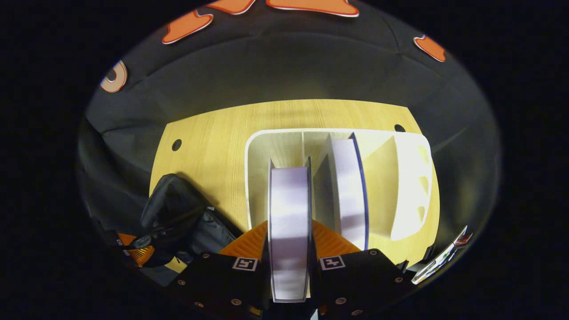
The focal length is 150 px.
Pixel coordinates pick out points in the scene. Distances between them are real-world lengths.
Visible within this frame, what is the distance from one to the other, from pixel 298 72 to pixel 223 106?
0.288 meters

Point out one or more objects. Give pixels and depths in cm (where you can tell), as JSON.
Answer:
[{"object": "white plastic bookshelf", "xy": [409, 178]}, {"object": "white-paged book", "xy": [289, 213], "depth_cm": 10.7}]

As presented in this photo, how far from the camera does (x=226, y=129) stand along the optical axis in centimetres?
42.1

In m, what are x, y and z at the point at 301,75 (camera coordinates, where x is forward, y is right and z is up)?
(0.285, 0.039, 0.246)

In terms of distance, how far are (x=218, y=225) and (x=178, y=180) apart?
18.5 cm

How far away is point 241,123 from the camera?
42.4cm

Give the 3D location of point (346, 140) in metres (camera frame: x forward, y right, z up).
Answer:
(0.142, 0.066, 0.029)

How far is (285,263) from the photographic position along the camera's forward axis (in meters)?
0.087

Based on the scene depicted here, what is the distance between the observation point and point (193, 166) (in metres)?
0.392

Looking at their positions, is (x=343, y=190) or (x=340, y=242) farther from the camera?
(x=343, y=190)

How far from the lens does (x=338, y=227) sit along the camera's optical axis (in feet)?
0.387

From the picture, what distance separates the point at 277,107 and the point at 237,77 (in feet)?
0.610

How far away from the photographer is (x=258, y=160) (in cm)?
24.9

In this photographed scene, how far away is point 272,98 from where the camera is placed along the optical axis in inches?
15.56

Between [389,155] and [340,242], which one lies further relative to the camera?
[389,155]

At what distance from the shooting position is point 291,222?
4.10 inches

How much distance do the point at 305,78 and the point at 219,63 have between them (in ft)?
0.702

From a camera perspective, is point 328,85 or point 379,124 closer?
point 328,85
